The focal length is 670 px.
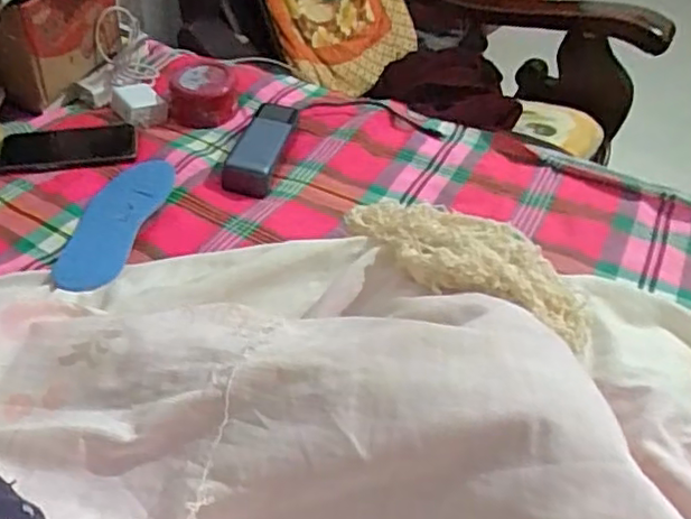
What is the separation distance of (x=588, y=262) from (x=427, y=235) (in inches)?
9.62

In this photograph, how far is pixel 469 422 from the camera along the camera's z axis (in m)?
0.339

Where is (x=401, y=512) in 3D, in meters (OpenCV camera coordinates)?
(0.025, 0.123, 0.337)

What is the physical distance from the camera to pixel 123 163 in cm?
76.9

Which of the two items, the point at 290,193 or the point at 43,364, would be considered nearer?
the point at 43,364

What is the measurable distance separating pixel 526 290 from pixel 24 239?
47.9 cm

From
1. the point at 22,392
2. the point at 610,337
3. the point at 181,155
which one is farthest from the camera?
the point at 181,155

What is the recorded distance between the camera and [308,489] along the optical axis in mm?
334

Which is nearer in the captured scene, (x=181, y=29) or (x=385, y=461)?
(x=385, y=461)

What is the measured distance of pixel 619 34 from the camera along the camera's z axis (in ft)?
4.816

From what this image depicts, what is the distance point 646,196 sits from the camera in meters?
0.780

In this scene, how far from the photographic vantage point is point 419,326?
386 millimetres

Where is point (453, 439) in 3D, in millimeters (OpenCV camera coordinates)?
(50, 87, 337)

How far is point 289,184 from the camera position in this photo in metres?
0.758

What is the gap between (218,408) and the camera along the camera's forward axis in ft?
1.149

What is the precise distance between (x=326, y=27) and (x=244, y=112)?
0.552 m

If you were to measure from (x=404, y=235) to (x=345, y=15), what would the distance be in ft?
3.121

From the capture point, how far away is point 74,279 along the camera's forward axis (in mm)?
570

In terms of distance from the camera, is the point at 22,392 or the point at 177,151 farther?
the point at 177,151

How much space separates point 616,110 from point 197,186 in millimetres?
1184

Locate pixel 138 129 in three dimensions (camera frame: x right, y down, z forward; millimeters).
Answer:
(-265, -166, 816)

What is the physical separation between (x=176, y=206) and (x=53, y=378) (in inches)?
13.05

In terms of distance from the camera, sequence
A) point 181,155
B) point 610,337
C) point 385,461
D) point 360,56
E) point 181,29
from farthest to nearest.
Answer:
point 360,56 → point 181,29 → point 181,155 → point 610,337 → point 385,461
